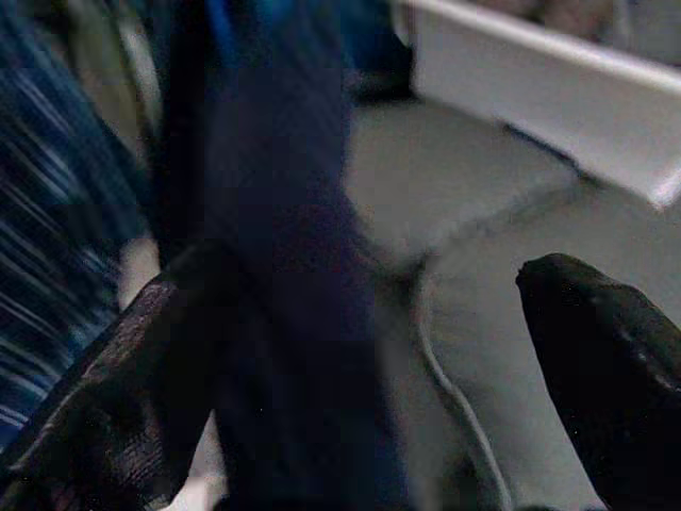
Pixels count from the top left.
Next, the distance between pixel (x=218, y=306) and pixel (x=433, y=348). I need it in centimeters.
28.7 cm
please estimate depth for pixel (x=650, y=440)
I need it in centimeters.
6.3 cm
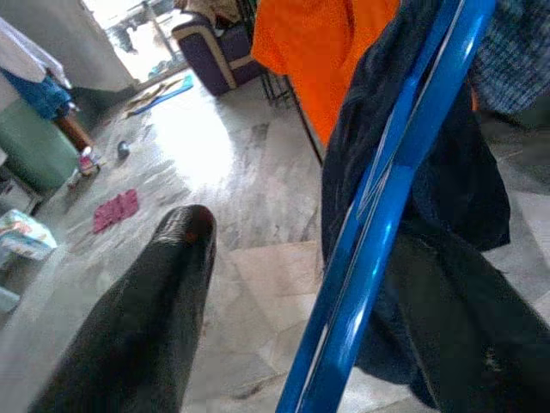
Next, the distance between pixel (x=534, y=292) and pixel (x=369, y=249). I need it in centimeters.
98.3 cm
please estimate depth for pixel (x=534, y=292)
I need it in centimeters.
83.8 cm
